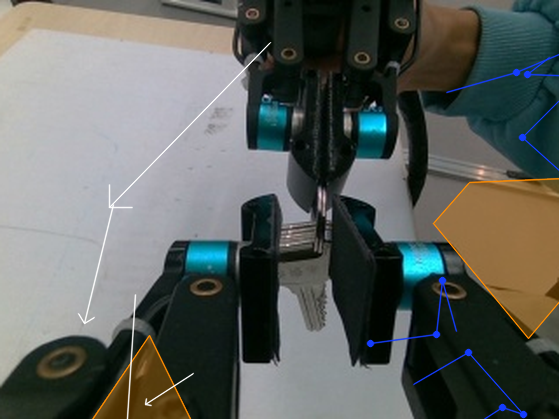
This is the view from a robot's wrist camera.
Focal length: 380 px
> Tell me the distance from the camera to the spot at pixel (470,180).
55.3 inches
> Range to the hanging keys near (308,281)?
5.0 inches
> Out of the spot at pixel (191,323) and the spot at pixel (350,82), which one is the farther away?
the spot at pixel (350,82)
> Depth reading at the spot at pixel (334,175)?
4.7 inches
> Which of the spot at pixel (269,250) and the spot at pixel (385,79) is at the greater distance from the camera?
the spot at pixel (385,79)
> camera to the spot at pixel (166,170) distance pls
14.8 inches
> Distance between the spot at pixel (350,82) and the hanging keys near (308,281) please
2.8 inches
